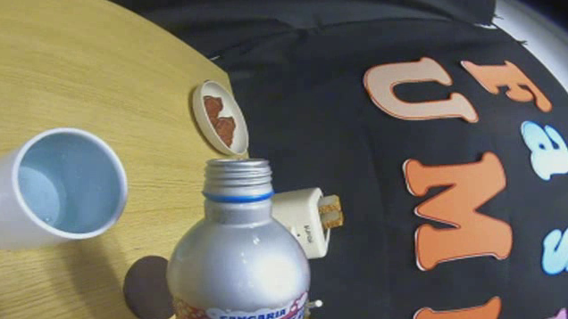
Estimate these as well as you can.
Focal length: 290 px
Say how far the white cup at <46, 189> is from the coaster at <220, 118>. Report lengths in cm.

49.4

how far away is the white cup at <46, 189> from the camera in this shot
Report lengths in cm.

17.4

How far into the scene is the coaster at <220, 118>, counting from the camera (cm)?

64.9

Am I right that the surface at <379, 256> is closer to the camera than the surface at <217, 249>, or not? Return a boolean.

false

What is the depth value of the surface at <455, 253> (cm)?

66.2

